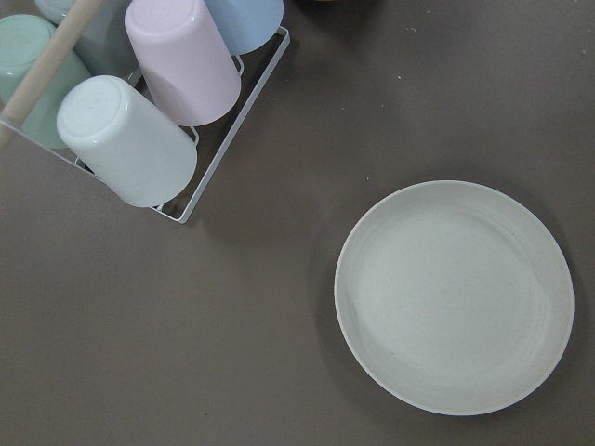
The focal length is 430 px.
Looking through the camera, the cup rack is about 17.1 inches away.
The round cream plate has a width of 7.9 inches.
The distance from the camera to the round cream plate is 15.4 inches.
